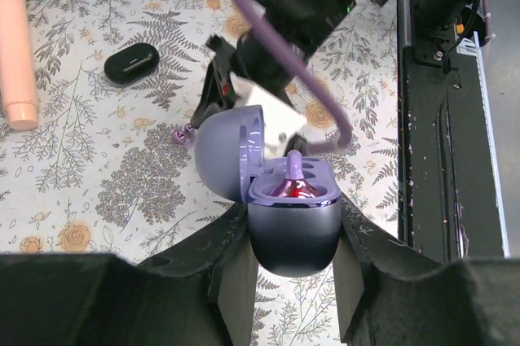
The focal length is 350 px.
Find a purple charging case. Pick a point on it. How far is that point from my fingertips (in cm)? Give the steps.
Where the fingertips would meet: pixel (295, 198), depth: about 14.9 cm
Purple charging case: pixel (295, 224), depth: about 9.5 cm
Ahead = object depth - fingertip depth = 9.5 - 14.9 = -5.4 cm
Right of the fingertips: about 0.1 cm
Down from the fingertips: about 0.0 cm
Distance = sqrt(ahead^2 + right^2 + down^2) = sqrt((-5.4)^2 + 0.1^2 + 0.0^2) = 5.4 cm
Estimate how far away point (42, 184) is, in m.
0.37
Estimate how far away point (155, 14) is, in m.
0.48
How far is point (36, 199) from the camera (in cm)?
36.1
